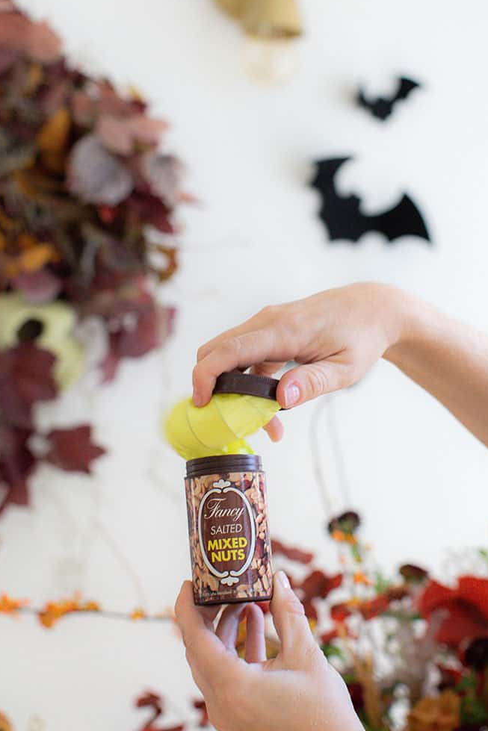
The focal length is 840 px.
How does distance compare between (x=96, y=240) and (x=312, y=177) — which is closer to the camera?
(x=96, y=240)

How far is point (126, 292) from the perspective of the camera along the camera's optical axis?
1.33m

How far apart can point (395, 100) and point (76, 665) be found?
1.14 metres

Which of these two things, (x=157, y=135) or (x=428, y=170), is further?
(x=428, y=170)

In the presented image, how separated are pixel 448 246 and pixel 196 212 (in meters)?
0.49

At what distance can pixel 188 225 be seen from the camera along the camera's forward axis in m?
1.46

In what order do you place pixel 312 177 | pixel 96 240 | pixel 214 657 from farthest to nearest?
pixel 312 177
pixel 96 240
pixel 214 657

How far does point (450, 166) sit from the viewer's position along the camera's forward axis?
159cm

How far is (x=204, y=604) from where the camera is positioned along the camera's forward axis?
0.73 m

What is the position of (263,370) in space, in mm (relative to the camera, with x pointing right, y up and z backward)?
(20, -5, -858)

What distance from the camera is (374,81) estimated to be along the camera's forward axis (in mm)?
1561

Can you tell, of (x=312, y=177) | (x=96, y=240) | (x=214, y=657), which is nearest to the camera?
(x=214, y=657)

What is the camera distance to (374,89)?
156 centimetres

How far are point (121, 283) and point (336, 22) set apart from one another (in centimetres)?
67

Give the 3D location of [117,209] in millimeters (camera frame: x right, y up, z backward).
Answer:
(-200, 247, -1316)

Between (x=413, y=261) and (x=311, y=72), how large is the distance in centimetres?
40

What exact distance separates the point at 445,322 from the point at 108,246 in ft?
2.02

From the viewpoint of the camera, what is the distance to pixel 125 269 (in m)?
1.31

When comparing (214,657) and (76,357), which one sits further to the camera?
(76,357)

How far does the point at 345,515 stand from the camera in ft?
3.26

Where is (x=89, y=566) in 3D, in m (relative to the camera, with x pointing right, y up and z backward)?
(-0.25, -0.33, -1.38)

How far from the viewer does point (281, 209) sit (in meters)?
1.51

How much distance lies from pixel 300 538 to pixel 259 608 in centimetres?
67
